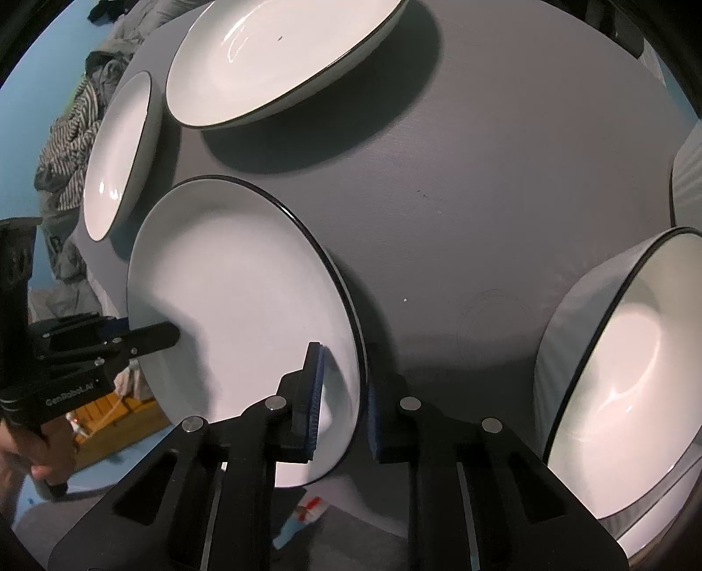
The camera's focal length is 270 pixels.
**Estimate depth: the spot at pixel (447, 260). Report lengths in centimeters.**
Roughly 10.7 centimeters.

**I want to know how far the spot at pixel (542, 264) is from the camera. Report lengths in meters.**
Roughly 0.092 meters.

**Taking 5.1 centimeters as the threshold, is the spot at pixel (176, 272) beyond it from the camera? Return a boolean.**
True

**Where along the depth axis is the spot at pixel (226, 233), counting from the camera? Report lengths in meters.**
Roughly 0.107 meters.

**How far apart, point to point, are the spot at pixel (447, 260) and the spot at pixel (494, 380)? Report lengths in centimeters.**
Roughly 6.1 centimeters.

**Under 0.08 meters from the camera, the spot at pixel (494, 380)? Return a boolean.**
False

